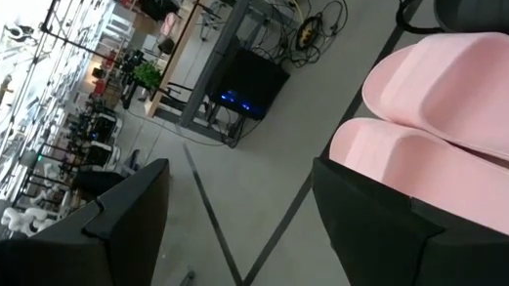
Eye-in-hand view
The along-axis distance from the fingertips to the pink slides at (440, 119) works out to 151 mm.
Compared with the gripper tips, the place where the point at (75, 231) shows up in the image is lower.
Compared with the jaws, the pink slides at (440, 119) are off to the right.
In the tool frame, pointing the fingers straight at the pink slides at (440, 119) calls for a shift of 185 mm right and 40 mm down.
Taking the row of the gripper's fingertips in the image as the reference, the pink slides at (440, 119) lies above it.
